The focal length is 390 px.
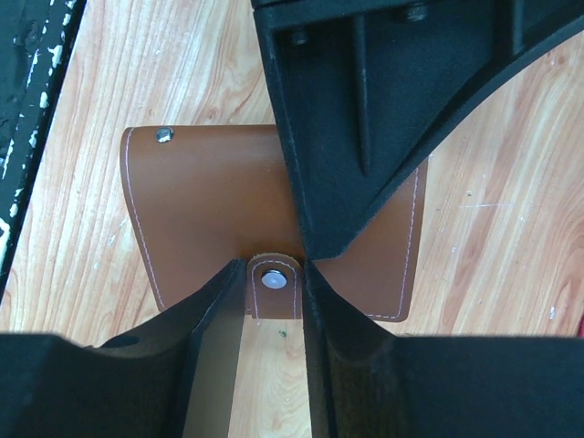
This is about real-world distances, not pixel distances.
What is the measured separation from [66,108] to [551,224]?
0.32 meters

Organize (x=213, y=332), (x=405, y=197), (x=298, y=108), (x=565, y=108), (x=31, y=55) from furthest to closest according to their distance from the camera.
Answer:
(x=565, y=108), (x=31, y=55), (x=405, y=197), (x=298, y=108), (x=213, y=332)

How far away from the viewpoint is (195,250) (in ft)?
0.48

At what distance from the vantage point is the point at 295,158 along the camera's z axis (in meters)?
0.11

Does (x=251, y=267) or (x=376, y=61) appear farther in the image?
(x=251, y=267)

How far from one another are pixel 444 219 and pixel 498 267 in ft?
0.19

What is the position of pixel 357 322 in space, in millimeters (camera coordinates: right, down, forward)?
(14, 23, 86)

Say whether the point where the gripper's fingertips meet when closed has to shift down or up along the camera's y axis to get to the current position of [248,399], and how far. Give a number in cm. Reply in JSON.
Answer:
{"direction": "down", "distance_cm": 9.4}

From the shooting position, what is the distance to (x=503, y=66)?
0.10 m

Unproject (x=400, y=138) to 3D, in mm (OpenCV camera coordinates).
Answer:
(31, -23, 114)

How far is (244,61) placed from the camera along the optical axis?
21.4cm

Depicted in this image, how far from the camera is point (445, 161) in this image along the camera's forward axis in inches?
9.97

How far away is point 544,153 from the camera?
271mm

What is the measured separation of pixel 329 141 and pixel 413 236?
4.8 centimetres

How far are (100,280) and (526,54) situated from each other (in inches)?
8.42

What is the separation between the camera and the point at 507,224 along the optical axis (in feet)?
0.89

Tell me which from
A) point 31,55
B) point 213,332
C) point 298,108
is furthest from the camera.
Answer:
point 31,55

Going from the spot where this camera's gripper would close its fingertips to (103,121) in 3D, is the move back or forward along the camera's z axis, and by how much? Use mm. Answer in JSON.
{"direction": "forward", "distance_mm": 53}

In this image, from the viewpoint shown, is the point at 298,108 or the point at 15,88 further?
the point at 15,88

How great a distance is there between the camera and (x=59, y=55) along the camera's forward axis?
0.633ft

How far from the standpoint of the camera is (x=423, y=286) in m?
0.26

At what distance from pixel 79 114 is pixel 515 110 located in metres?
0.27

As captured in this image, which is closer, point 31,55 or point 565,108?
point 31,55

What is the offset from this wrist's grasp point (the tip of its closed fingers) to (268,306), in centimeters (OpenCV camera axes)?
(-0.1, 1.5, 0.4)

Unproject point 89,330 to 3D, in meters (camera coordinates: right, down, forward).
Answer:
(-0.113, 0.062, 0.216)

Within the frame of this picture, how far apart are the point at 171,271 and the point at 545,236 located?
0.864 ft

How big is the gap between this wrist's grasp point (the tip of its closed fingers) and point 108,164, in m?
0.12
